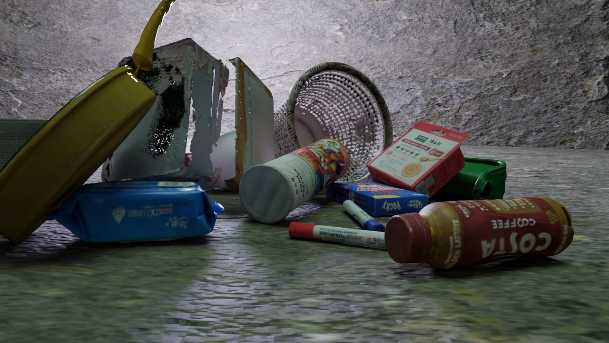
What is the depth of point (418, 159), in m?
0.67
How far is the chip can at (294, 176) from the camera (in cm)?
59.7
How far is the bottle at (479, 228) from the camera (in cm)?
38.6
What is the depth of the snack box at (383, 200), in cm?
65.1
